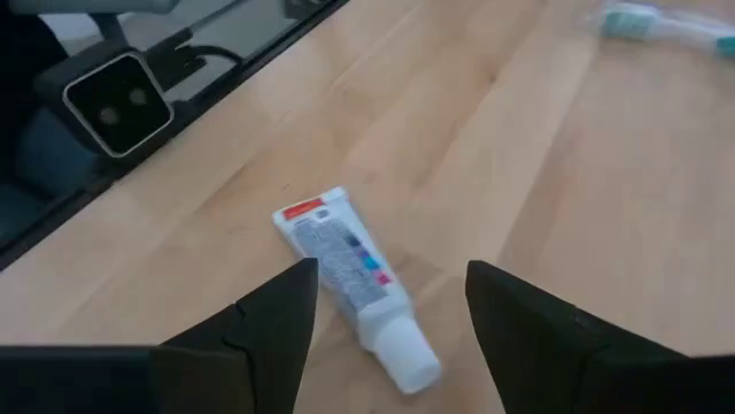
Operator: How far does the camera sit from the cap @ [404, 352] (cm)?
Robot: 11.8 cm
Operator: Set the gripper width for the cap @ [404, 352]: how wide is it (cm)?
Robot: 1.6 cm
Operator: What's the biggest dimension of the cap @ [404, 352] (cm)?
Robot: 2.3 cm
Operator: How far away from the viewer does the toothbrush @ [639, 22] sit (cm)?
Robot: 24.1 cm
